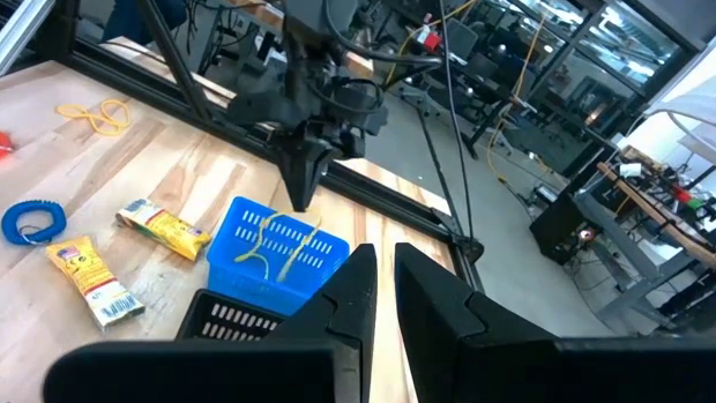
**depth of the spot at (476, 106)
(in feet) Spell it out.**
fourteen feet

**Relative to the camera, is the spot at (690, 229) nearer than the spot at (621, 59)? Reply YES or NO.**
YES

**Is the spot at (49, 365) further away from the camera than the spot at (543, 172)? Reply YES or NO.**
NO

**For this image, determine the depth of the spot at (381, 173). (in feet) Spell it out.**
three feet

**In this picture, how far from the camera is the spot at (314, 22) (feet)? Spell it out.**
one foot

